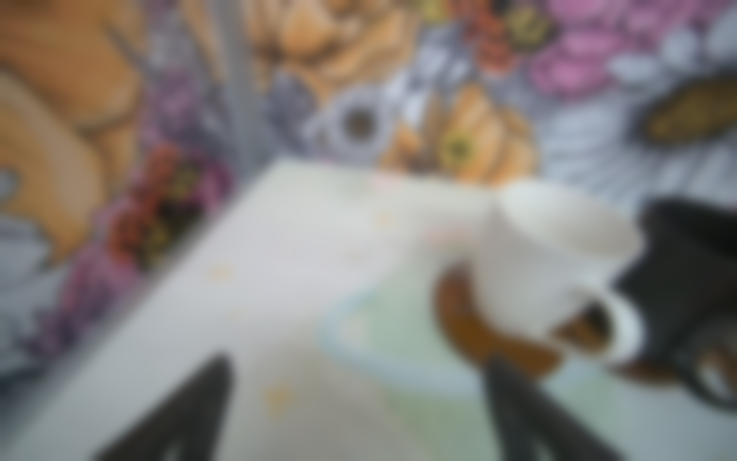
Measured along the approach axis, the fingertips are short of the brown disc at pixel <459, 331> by 93 mm.
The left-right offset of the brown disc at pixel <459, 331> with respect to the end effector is 86 mm right.
